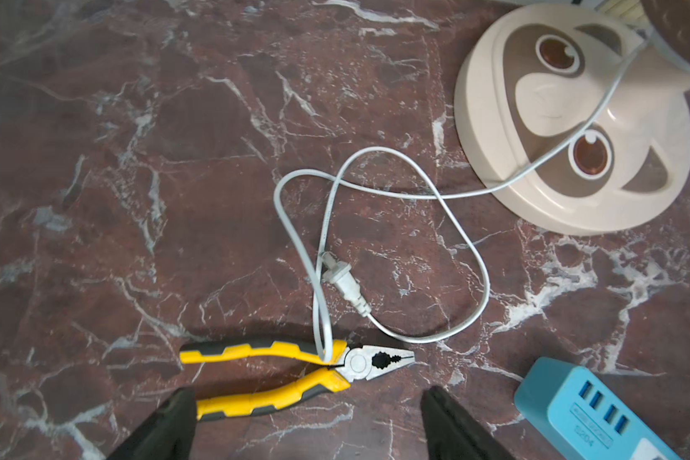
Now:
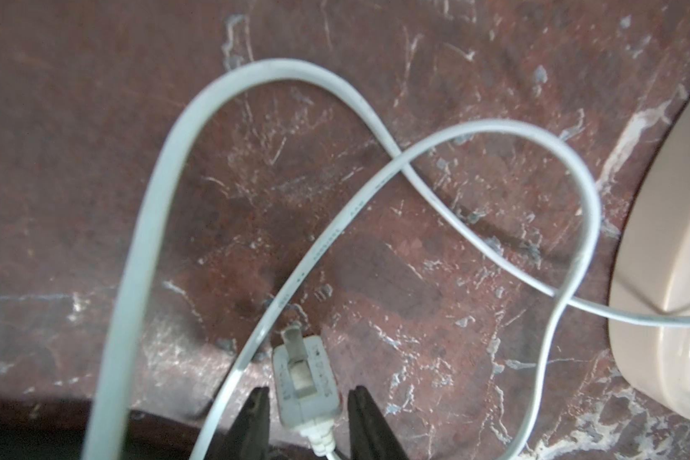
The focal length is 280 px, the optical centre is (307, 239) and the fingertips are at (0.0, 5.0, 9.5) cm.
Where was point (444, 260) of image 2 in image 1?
[384, 209]
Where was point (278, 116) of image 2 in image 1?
[295, 188]
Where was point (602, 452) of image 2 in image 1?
[592, 289]
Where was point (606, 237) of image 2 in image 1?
[463, 168]
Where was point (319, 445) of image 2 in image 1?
[360, 306]
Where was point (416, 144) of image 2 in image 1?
[338, 171]
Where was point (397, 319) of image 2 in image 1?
[377, 243]
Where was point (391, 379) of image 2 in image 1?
[392, 274]
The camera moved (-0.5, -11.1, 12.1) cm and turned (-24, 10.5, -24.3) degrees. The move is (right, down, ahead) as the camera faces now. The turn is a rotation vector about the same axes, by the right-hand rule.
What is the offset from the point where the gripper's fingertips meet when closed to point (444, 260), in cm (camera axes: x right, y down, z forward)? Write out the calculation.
In image 1: (384, 209)
Lens distortion: small
With the camera's turn undone = (384, 209) rotated by (24, -10.5, 24.3) degrees = (369, 113)
Disparity in y = 113 − 260 = -147 px
Pixels from centre = 113 − 239 = -126 px
Depth = (focal length × move down − pixels from centre × move ahead) ÷ disparity = (280 × (-11.1) − (-126) × 12.1) ÷ (-147) = (-3108 − (-1524.6)) ÷ (-147) = -1583.4 ÷ (-147) = 10.8 cm
Right of the camera = (x − centre x) × depth ÷ focal length = (444 − 307) × 10.8 ÷ 280 = 5.3 cm
Down from the camera = (y − centre y) × depth ÷ focal length = (260 − 239) × 10.8 ÷ 280 = 0.8 cm
Offset = (right, down, depth) − fingertips = (5.3, 0.8, 10.8) − (0.0, 5.0, 9.5) = (5.3, -4.2, 1.3) cm
Between the fingers? no
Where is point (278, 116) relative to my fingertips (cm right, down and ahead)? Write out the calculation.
In image 1: (295, 188)
Lens distortion: small
With the camera's turn undone = (295, 188) rotated by (24, -10.5, 24.3) degrees = (292, 36)
Disparity in y = 36 − 116 = -80 px
Pixels from centre = 36 − 239 = -203 px
Depth = (focal length × move down − pixels from centre × move ahead) ÷ disparity = (280 × (-11.1) − (-203) × 12.1) ÷ (-80) = (-3108 − (-2456.3)) ÷ (-80) = -651.7 ÷ (-80) = 8.1 cm
Right of the camera ≈ -0.8 cm
Down from the camera ≈ -3.3 cm
Offset = (right, down, depth) − fingertips = (-0.8, -3.3, 8.1) − (0.0, 5.0, 9.5) = (-0.8, -8.3, -1.4) cm
Between the fingers? no
